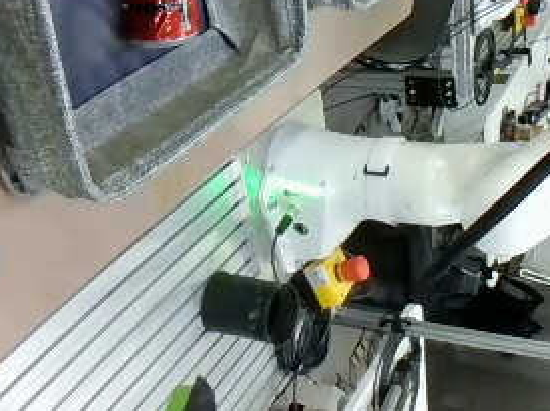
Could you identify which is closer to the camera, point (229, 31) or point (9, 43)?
point (9, 43)

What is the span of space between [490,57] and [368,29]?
1278mm

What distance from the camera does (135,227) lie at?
0.567 meters

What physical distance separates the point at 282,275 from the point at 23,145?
686mm

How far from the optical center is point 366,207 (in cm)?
95.0

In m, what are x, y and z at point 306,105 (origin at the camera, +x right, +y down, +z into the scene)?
(0.044, -0.148, 1.067)

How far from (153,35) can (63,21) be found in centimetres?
6.9

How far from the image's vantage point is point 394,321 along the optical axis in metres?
1.265

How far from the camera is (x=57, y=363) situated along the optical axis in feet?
2.304

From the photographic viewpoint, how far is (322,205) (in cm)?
97.2

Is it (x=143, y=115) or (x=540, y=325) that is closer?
(x=143, y=115)

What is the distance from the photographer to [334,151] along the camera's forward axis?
3.156 ft

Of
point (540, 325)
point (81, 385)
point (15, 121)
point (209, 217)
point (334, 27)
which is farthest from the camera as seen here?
point (540, 325)

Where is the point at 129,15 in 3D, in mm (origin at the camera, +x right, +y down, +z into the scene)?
(-107, -136, 509)

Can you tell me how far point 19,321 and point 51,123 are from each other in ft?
0.514

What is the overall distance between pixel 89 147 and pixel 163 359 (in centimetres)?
42.6

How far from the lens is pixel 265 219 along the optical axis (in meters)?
0.985

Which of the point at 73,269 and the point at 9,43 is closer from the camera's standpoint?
the point at 9,43

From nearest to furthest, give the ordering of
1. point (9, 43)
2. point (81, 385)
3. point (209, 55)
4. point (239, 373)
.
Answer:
point (9, 43) → point (209, 55) → point (81, 385) → point (239, 373)

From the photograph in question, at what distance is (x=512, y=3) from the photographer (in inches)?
77.08

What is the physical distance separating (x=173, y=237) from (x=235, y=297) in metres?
0.119

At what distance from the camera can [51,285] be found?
1.619 feet

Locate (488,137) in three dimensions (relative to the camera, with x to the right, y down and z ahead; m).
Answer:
(0.611, -0.198, 2.024)
